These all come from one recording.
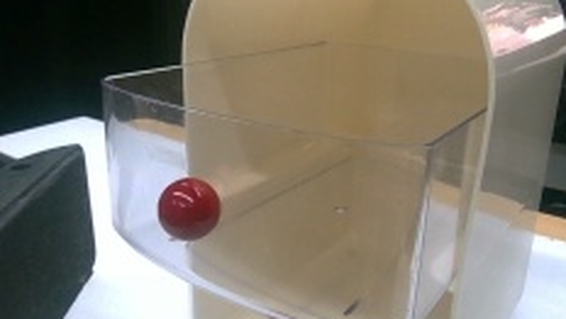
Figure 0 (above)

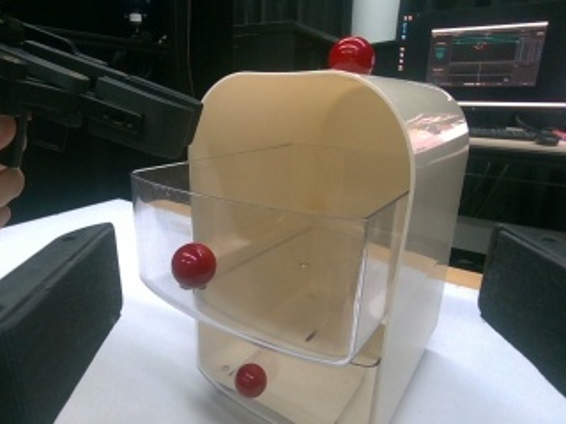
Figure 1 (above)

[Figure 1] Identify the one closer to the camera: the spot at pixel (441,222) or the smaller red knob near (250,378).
The smaller red knob near (250,378)
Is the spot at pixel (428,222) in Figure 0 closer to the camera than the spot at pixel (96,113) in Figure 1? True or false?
True
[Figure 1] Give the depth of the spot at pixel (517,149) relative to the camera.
1131 millimetres
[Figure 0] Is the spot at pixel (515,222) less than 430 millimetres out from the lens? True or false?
True
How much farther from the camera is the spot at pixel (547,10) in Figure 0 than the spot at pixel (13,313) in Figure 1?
174 millimetres
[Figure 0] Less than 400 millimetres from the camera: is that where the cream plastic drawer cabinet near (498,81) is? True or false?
True
